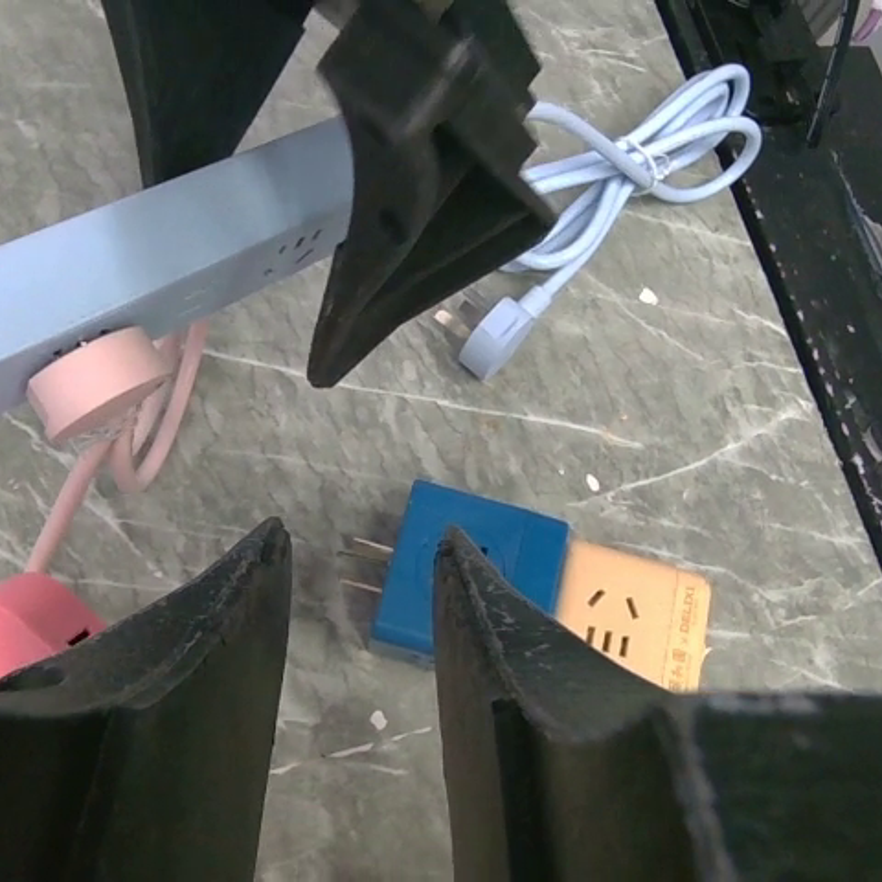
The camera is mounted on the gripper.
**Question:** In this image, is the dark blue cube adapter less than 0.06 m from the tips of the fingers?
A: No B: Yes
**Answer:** A

